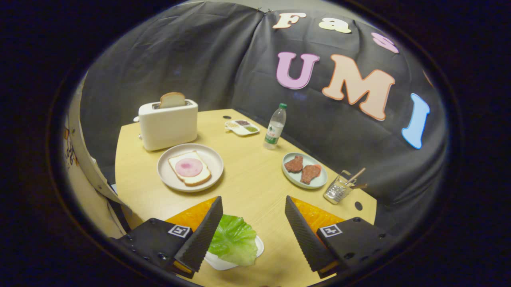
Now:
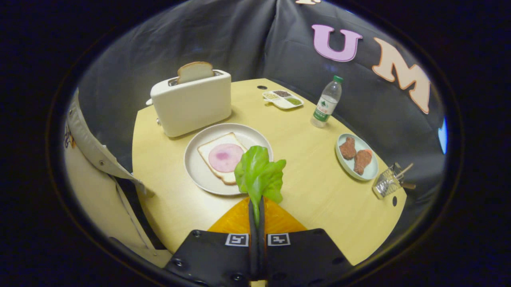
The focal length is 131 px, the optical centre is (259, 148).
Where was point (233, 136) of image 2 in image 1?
[196, 153]
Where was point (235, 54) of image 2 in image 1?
[209, 84]
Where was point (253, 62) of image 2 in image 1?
[224, 92]
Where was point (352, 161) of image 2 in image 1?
[299, 174]
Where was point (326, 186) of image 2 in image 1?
[270, 193]
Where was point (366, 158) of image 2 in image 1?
[313, 171]
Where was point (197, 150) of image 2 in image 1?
[167, 160]
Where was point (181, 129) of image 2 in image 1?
[158, 145]
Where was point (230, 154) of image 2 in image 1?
[191, 165]
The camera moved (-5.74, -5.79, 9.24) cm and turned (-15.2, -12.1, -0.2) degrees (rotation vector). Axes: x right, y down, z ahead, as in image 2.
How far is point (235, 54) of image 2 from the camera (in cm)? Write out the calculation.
Match in image 1: (209, 84)
Lens distortion: too large to triangulate
Estimated depth ≈ 64.7 cm
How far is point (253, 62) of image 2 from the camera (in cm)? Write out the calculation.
Match in image 1: (224, 92)
Lens distortion: too large to triangulate
Estimated depth ≈ 74.1 cm
